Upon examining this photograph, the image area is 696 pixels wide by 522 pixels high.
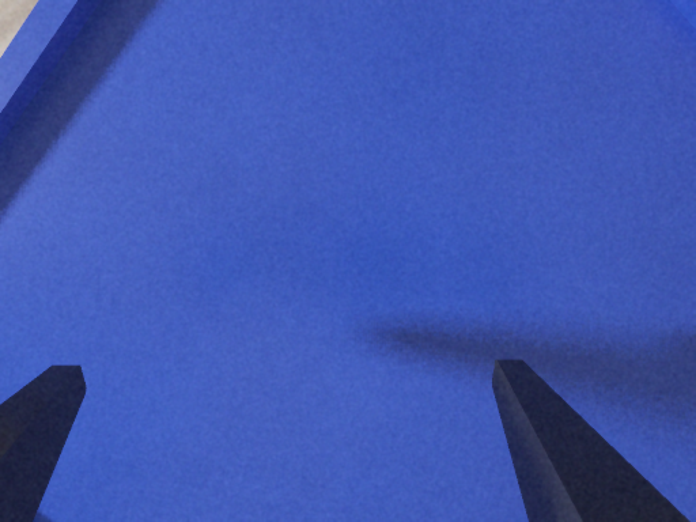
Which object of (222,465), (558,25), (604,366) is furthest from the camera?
(222,465)

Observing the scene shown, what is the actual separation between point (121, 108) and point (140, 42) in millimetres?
16

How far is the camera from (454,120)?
0.433ft

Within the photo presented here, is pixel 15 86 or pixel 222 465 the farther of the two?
pixel 222 465

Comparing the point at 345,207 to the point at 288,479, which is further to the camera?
the point at 288,479

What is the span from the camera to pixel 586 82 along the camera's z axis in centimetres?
12.7

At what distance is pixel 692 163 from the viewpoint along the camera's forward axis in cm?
12.9

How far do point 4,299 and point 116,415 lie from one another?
43 millimetres

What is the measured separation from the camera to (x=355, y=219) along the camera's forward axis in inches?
5.55

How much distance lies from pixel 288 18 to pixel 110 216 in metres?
0.065

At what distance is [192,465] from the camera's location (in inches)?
6.56

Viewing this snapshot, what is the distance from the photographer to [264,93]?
135 millimetres

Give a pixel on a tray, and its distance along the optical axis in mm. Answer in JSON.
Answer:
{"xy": [347, 248], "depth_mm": 143}

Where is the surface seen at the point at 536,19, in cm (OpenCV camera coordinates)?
(4.0, -5.1, 12.4)

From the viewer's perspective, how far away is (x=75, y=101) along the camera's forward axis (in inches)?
5.51

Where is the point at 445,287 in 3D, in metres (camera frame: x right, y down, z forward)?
(0.024, 0.006, 0.144)

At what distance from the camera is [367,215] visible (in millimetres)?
140
